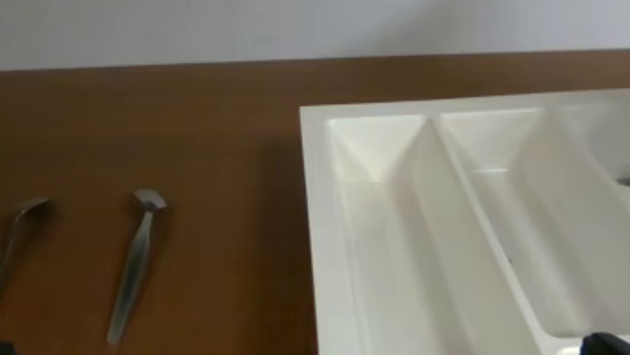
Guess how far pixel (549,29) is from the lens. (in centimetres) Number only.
60.6
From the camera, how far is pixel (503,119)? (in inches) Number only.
16.1
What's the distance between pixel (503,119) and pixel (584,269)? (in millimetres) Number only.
116
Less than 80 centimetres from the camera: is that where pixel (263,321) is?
Yes
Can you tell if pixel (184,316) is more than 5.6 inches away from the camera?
Yes
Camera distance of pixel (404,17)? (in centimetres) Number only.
59.6
